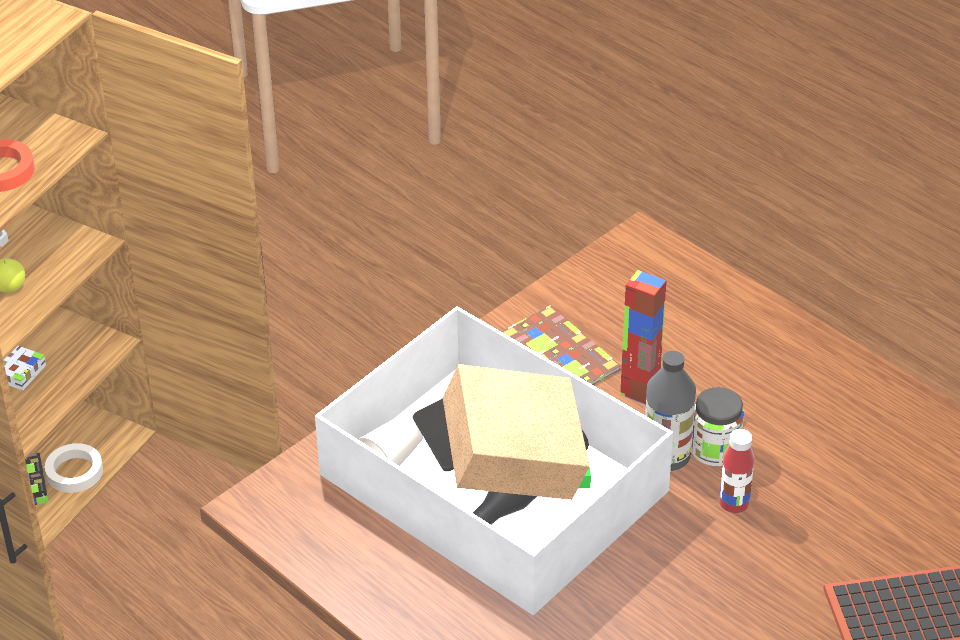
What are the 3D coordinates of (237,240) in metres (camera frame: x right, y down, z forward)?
(-0.426, -0.140, 3.796)

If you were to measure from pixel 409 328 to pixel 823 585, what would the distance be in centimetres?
172.8

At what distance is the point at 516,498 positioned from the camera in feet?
9.830

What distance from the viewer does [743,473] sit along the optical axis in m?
2.987

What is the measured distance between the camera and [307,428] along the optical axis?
4306 millimetres

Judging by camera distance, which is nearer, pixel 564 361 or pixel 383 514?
pixel 383 514

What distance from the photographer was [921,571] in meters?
2.940

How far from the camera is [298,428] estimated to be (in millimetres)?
4306

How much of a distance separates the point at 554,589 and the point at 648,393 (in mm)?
314

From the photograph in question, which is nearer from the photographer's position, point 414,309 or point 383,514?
point 383,514

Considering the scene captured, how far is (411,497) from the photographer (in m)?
2.960

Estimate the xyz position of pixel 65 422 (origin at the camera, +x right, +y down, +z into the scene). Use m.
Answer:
(-0.828, 0.205, 4.316)

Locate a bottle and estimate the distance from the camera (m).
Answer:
(737,472), 2.985 m

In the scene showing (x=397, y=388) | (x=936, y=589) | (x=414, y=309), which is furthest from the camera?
(x=414, y=309)

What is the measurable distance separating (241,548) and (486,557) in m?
0.360

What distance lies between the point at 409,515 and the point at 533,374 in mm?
261

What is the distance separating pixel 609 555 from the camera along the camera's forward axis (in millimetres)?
2985

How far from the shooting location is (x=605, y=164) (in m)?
4.918
